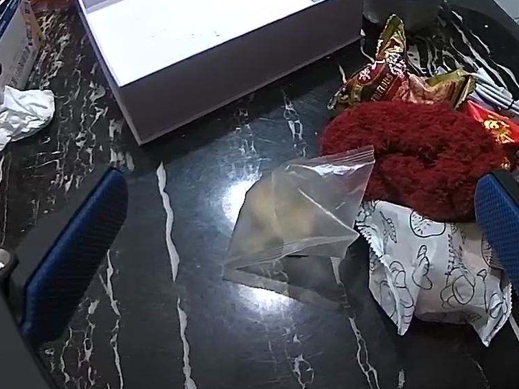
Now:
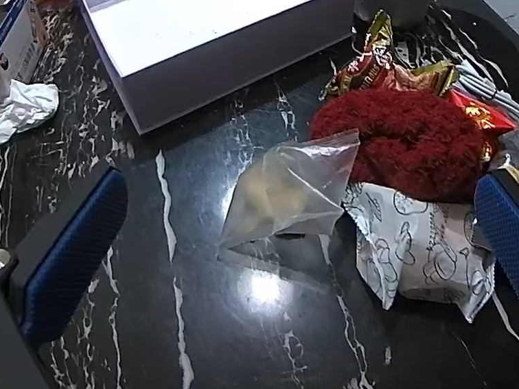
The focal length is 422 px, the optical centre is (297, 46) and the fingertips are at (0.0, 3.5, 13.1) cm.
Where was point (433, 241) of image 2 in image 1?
[452, 265]
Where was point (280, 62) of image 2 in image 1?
[286, 67]
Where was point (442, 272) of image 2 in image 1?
[460, 297]
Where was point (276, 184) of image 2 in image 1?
[285, 204]
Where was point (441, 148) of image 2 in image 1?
[461, 167]
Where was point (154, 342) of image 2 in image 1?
[158, 366]
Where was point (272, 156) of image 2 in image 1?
[280, 174]
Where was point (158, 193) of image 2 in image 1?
[159, 208]
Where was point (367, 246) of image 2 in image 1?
[381, 268]
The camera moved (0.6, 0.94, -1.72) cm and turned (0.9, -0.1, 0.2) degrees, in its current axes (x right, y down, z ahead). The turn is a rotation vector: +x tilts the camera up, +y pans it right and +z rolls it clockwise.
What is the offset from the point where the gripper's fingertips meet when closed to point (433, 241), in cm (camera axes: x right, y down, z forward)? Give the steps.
Same point in image 1: (452, 265)
Lens distortion: too large to triangulate
Depth ≈ 18.9 cm
Right of the camera ≈ 6.9 cm
Down from the camera ≈ 9.9 cm
From the fingertips = (right, down, depth) - fingertips = (6.9, 9.9, 18.9) - (0.0, 3.5, 13.1) = (6.9, 6.4, 5.8) cm
Between the fingers? no
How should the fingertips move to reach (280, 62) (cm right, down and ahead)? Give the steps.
Same point in image 1: (286, 67)
Lens distortion: small
Without the rotation = (286, 67) rotated by (-0.9, 0.1, -0.2) degrees = (287, 74)
Parallax in y = 74 - 62 = 12 px
Pixels from centre = 74 - 46 = 28 px
Depth = (focal length × move down - pixels from centre × move ahead) / parallax = (422 × 0.94 - 28 × (-1.72)) / 12 = (396.68 - (-48.16)) / 12 = 444.84 / 12 = 37.1 cm
Right of the camera = (x - centre x) × depth / focal length = (280 - 297) × 37.1 / 422 = -1.5 cm
Down from the camera = (y - centre y) × depth / focal length = (62 - 46) × 37.1 / 422 = 1.4 cm
From the fingertips = (right, down, depth) - fingertips = (-1.5, 1.4, 37.1) - (0.0, 3.5, 13.1) = (-1.5, -2.1, 24.0) cm
Between the fingers? no
